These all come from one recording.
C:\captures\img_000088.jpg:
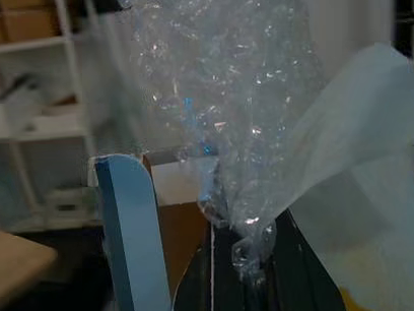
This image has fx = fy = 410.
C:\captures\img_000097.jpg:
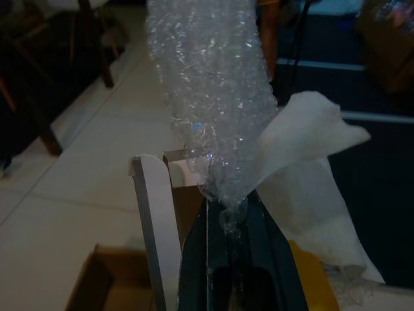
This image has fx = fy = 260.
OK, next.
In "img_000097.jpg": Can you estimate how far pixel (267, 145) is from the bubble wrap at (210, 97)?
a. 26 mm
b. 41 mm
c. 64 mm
a
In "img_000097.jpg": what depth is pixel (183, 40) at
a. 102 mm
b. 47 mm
a
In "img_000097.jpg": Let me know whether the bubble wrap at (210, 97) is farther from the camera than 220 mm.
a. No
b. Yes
a
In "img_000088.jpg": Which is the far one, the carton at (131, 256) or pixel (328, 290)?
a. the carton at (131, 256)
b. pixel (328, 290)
a
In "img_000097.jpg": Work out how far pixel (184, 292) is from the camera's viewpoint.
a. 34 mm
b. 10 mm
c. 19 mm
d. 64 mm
d
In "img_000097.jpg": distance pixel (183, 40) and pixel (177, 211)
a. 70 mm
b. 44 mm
a
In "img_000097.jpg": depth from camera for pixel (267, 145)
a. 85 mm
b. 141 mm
a
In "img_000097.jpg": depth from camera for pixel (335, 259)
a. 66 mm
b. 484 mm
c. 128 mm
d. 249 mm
c
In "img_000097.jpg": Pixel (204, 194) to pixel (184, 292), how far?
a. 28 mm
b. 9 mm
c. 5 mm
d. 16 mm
a
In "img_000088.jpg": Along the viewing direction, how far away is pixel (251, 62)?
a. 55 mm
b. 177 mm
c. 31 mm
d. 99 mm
d
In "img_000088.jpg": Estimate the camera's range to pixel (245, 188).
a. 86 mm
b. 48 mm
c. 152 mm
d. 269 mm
a
